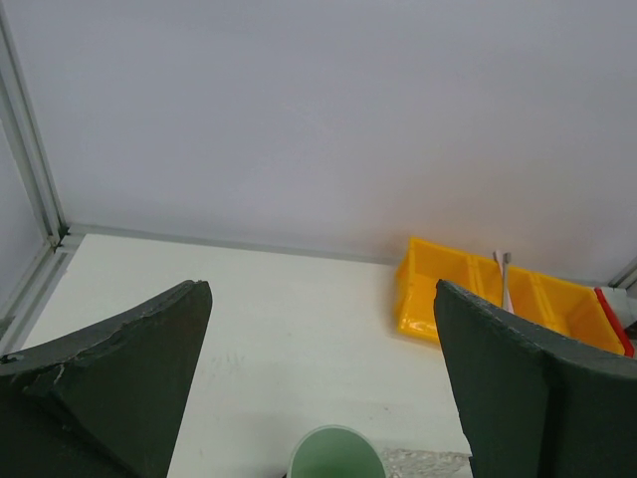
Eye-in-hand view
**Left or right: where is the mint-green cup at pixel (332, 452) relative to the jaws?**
right

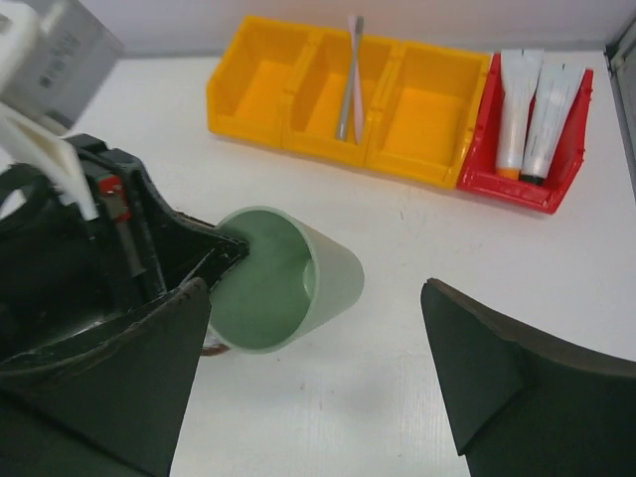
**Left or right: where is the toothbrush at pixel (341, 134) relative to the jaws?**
right

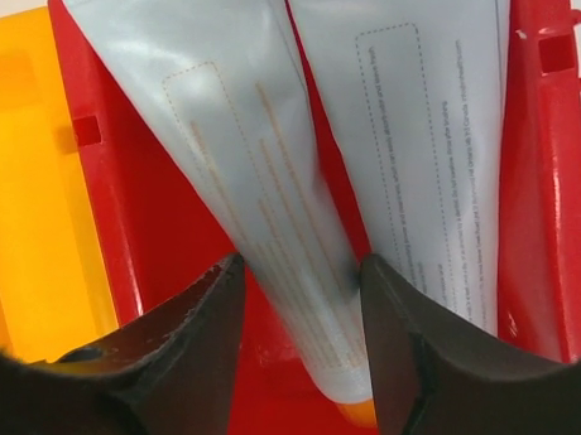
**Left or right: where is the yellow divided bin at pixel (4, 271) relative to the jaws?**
left

